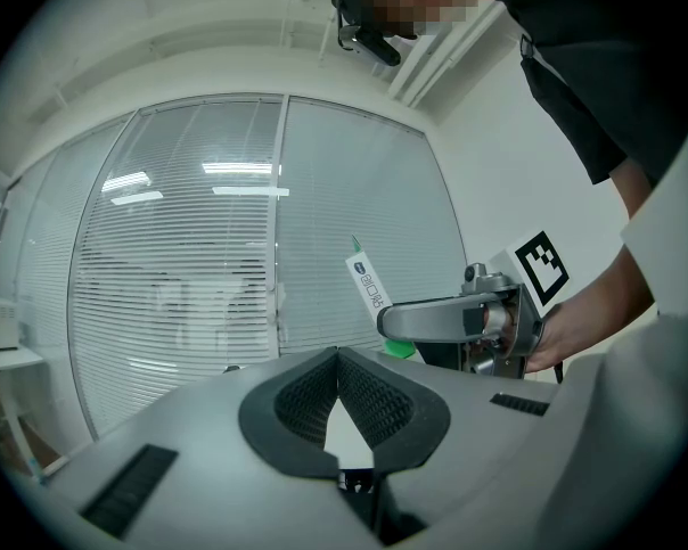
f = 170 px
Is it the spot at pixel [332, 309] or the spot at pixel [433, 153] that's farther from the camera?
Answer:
The spot at pixel [433, 153]
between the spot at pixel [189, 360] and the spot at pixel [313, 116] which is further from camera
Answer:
The spot at pixel [313, 116]
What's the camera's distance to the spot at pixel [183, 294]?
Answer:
Approximately 48.0 centimeters
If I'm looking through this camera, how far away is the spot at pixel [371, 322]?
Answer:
Approximately 69.7 centimeters
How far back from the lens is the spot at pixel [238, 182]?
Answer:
Approximately 60.7 centimeters
